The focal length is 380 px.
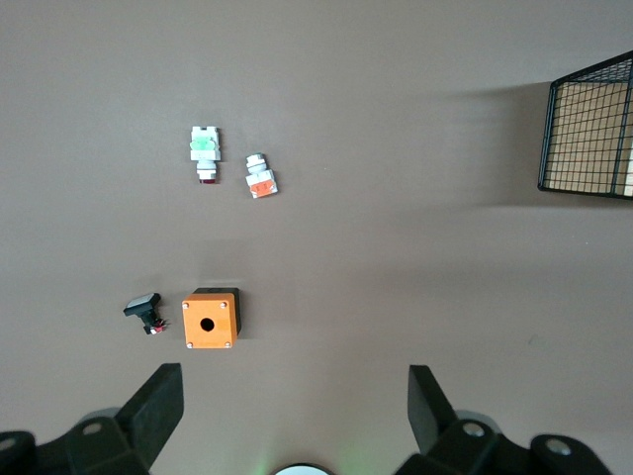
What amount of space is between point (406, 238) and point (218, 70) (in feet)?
1.253

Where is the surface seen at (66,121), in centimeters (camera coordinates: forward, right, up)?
(58.6, -39.0, 18.6)

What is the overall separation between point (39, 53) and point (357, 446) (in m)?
0.818

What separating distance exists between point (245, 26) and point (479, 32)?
33.6cm

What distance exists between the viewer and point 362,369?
652mm

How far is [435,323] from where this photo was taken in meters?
0.631

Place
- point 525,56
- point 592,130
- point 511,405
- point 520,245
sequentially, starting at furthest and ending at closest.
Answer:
point 511,405 → point 520,245 → point 525,56 → point 592,130

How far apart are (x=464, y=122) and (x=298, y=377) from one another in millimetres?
491

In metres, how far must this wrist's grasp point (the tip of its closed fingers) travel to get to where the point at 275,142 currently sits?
0.473

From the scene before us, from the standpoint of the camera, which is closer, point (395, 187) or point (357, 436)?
point (395, 187)

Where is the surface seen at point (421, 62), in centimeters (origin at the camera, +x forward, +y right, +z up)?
(55.4, 14.9, 26.0)

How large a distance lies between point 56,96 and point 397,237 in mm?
566

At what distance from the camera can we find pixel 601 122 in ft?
1.654

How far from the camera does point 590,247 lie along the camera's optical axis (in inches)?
23.54

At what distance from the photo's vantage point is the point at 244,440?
68.8 cm

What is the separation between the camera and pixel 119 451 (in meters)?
0.091

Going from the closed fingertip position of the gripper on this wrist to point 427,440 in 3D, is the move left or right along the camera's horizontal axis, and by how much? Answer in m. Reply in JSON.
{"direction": "right", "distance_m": 0.046}

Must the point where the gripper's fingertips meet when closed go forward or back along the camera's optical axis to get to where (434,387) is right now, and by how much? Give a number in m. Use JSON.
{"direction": "back", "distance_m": 0.034}

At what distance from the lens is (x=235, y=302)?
620 mm

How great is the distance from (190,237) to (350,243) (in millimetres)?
257

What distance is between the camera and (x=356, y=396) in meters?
0.662

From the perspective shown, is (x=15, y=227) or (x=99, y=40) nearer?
(x=99, y=40)

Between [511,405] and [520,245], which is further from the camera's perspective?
[511,405]

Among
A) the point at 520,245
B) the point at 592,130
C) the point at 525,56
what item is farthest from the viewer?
the point at 520,245

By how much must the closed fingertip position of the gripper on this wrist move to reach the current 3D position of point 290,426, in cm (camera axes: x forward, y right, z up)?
(51.4, -4.2, -26.5)

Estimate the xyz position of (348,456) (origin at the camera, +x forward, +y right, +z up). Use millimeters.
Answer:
(687, 52, -388)

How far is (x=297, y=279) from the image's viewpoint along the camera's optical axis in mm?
624
